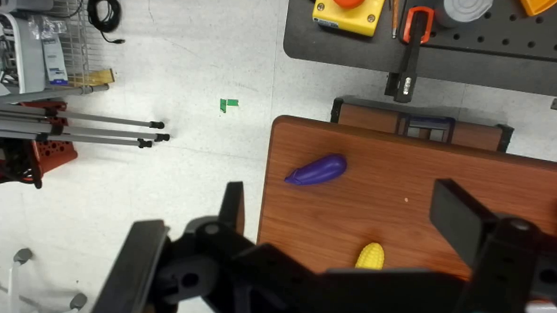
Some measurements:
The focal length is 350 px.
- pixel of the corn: 371,256
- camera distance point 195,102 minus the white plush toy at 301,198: Not in frame.
